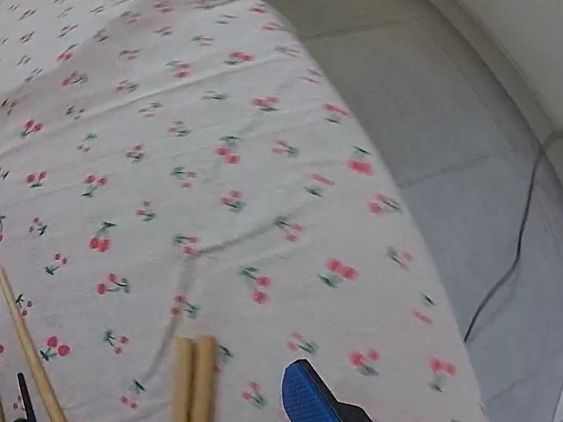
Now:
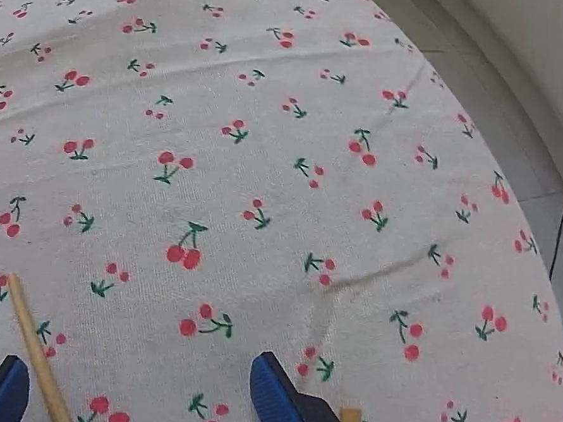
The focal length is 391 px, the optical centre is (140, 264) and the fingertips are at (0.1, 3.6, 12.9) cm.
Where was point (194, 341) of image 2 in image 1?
[106, 297]
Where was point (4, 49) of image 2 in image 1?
out of view
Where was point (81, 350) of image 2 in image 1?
[41, 309]
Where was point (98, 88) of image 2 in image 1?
[48, 132]
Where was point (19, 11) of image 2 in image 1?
out of view
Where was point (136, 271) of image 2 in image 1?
[71, 256]
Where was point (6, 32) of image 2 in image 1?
out of view
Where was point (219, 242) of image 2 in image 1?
[122, 233]
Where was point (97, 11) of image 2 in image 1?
[45, 68]
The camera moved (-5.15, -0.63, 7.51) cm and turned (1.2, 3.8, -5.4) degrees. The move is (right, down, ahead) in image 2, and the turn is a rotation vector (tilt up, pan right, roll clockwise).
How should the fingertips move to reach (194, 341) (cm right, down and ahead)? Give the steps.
In image 1: (106, 297)
Lens distortion: small
Corrected for the turn = (106, 297) rotated by (-1.2, -3.8, 5.4) degrees = (76, 301)
Disparity in x = 76 - 194 = -118 px
Pixels from centre = 76 - 140 = -64 px
Depth = (focal length * move right - pixels from centre * move ahead) / disparity = (391 * (-5.15) - (-64) * 7.51) / (-118) = (-2013.65 - (-480.64)) / (-118) = -1533.01 / (-118) = 13.0 cm
Right of the camera = (x - centre x) * depth / focal length = (194 - 140) * 13.0 / 391 = 1.8 cm
Down from the camera = (y - centre y) * depth / focal length = (341 - 264) * 13.0 / 391 = 2.6 cm
From the fingertips = (right, down, depth) - fingertips = (1.8, 2.6, 13.0) - (0.1, 3.6, 12.9) = (1.7, -1.0, 0.1) cm
Between the fingers? yes
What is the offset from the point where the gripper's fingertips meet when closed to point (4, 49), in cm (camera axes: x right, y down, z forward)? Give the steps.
In image 1: out of view, so can't triangulate
Depth by eye ~ 19.6 cm
Right of the camera ~ -8.1 cm
Down from the camera ~ -12.7 cm
From the fingertips = (right, down, depth) - fingertips = (-8.1, -12.7, 19.6) - (0.1, 3.6, 12.9) = (-8.2, -16.3, 6.7) cm
Between the fingers? no
